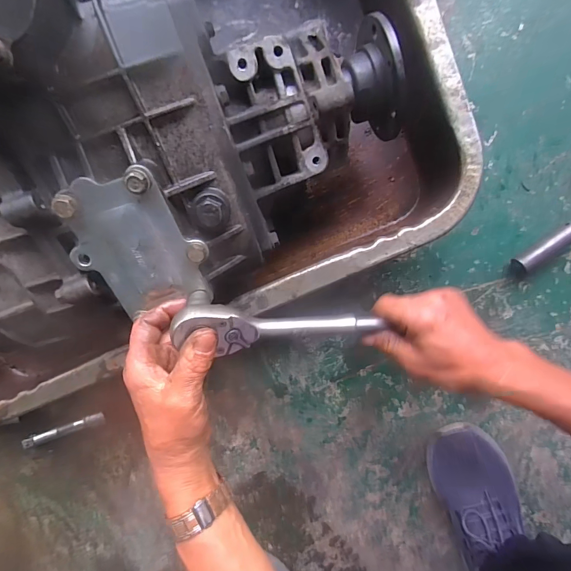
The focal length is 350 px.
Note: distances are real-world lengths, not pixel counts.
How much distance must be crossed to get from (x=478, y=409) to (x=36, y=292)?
0.526 metres

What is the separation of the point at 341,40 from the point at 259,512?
24.19 inches

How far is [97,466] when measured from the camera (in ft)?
1.560

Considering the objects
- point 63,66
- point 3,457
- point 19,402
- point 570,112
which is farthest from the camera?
point 3,457

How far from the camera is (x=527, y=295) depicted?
439mm

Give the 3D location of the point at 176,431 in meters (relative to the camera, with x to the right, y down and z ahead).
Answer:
(-0.078, 0.107, 0.247)

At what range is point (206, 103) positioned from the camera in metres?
0.286

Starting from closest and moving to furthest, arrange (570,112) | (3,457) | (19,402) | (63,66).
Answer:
1. (63,66)
2. (19,402)
3. (570,112)
4. (3,457)

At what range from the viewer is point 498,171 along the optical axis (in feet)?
1.421

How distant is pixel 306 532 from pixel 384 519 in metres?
0.114

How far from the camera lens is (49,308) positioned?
12.93 inches

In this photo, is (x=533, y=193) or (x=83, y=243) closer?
(x=83, y=243)

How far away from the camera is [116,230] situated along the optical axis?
284 mm

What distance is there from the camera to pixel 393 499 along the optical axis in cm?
46.2

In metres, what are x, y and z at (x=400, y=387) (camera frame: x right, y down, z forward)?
(0.158, 0.141, 0.456)

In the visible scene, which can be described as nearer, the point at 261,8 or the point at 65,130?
the point at 65,130

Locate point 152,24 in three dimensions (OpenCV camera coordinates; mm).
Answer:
(-90, -178, 269)

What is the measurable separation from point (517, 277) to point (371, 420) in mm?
267

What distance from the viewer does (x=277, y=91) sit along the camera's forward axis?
1.019 ft

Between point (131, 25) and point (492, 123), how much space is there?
0.389 metres

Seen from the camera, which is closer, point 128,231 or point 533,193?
point 128,231

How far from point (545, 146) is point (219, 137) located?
1.295 ft

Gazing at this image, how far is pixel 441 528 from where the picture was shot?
45.9 cm
